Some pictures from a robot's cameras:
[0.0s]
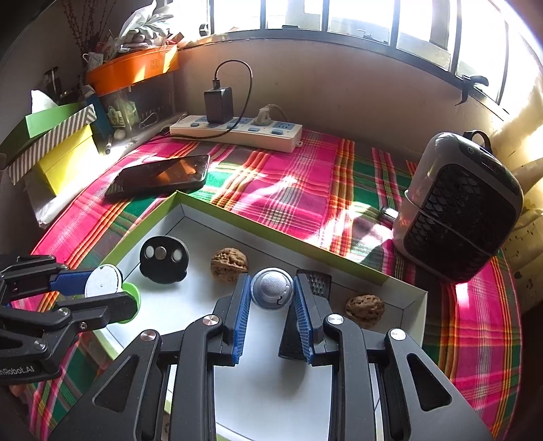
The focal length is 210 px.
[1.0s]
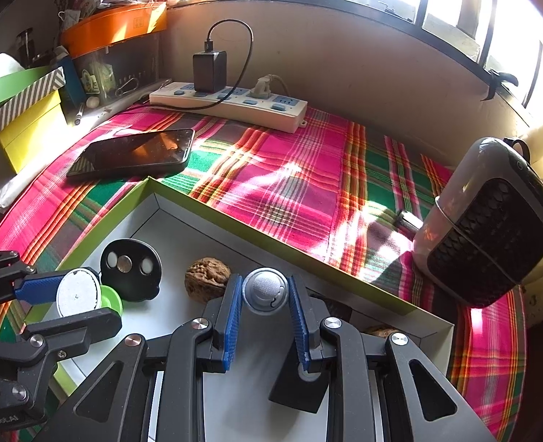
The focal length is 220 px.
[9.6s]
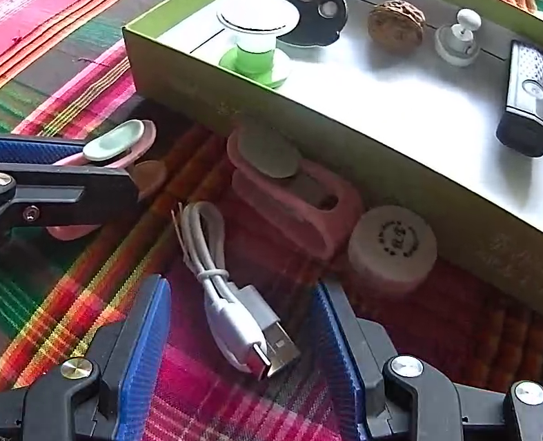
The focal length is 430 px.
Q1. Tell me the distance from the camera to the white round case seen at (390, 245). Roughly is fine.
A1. About 121 mm from the camera.

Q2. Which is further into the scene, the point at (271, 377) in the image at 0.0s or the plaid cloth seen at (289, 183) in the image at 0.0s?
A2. That's the plaid cloth seen at (289, 183) in the image at 0.0s.

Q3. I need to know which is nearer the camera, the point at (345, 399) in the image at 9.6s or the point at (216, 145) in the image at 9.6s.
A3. The point at (345, 399) in the image at 9.6s is closer to the camera.

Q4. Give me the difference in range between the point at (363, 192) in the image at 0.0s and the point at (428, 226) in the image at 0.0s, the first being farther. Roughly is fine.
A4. Around 115 mm, I think.

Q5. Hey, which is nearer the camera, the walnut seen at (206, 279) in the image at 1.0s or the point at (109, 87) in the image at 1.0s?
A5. That's the walnut seen at (206, 279) in the image at 1.0s.

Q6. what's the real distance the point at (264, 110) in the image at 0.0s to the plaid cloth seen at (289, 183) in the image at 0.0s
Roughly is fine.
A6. Somewhere around 169 mm.

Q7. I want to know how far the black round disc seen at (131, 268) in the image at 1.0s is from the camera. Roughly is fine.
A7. Close to 114 mm.

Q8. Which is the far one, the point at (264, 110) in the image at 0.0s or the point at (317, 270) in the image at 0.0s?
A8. The point at (264, 110) in the image at 0.0s is farther.

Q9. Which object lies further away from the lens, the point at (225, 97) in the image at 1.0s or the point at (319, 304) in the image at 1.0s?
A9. the point at (225, 97) in the image at 1.0s

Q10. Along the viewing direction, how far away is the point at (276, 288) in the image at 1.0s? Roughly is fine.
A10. The point at (276, 288) in the image at 1.0s sits about 112 mm away.

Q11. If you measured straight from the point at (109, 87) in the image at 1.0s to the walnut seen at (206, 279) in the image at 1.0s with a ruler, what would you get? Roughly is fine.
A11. Approximately 474 mm.

